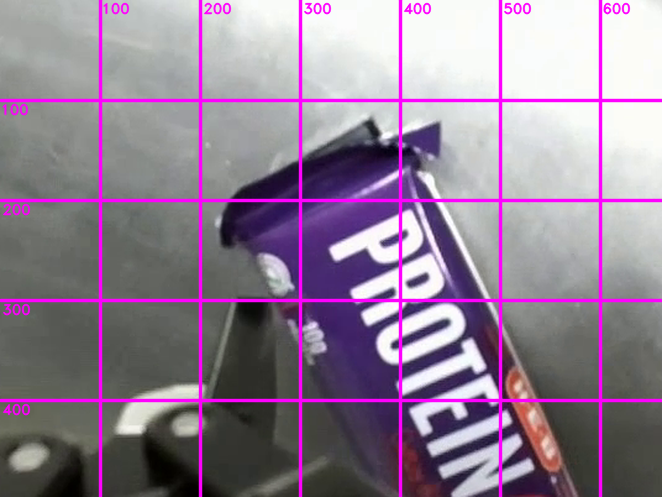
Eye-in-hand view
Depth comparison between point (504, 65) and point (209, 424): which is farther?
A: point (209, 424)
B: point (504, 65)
B
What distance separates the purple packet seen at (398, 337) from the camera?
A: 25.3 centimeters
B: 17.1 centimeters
B
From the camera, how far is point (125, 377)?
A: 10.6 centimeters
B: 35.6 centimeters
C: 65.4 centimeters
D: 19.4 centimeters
D
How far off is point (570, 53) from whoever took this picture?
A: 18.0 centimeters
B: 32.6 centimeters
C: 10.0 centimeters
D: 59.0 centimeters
A
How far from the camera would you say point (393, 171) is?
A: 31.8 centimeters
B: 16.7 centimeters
B
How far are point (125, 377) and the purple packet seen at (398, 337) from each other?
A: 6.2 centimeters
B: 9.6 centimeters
A
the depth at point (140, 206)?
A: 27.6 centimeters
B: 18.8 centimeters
B
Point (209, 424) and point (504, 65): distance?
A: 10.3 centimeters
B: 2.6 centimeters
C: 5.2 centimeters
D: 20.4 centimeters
A
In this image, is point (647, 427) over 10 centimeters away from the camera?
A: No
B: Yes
B
